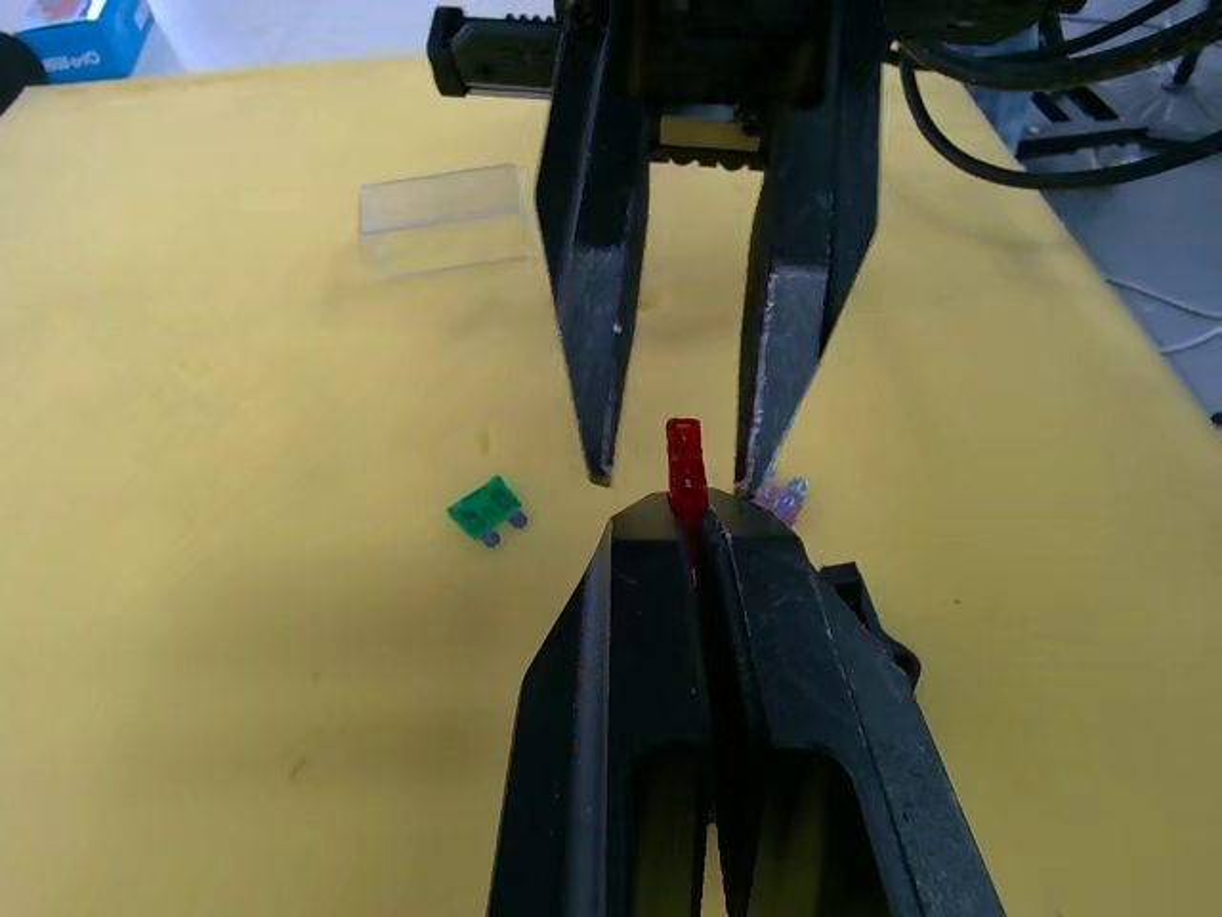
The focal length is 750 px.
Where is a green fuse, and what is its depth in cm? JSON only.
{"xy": [485, 507], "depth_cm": 21.5}
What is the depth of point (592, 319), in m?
0.100
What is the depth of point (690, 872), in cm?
6.1
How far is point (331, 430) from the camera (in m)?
0.245
